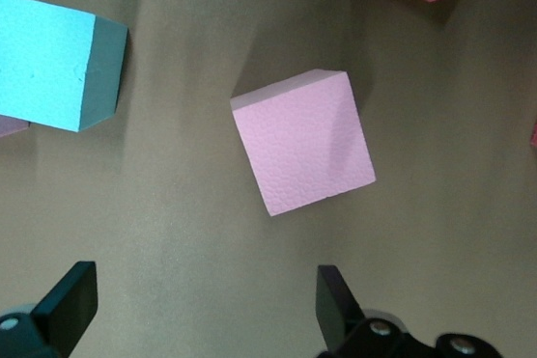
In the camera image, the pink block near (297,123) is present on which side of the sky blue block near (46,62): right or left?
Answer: Right
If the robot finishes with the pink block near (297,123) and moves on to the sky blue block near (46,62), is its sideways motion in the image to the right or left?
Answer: Left
